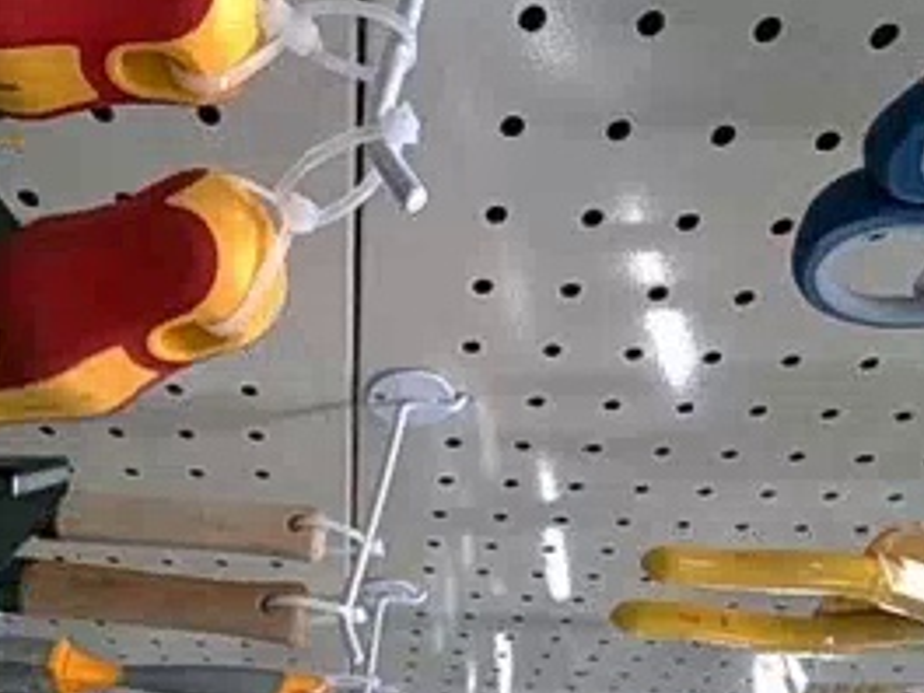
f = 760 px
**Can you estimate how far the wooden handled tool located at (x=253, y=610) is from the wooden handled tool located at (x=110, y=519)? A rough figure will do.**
Approx. 6 centimeters.

